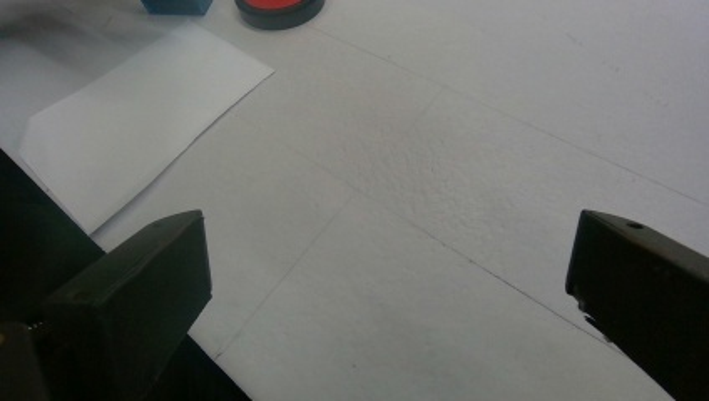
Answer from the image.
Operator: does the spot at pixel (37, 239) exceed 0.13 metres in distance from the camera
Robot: Yes.
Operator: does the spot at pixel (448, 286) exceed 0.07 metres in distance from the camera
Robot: Yes.
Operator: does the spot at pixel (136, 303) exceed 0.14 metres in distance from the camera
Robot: No.
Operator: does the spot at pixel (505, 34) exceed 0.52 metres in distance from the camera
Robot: No.
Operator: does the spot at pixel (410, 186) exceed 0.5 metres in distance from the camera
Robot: No.
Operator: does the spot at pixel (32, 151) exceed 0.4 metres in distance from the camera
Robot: No.
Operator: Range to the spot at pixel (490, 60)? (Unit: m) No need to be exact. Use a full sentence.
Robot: The camera's distance to the spot at pixel (490, 60) comes out to 0.24 metres.
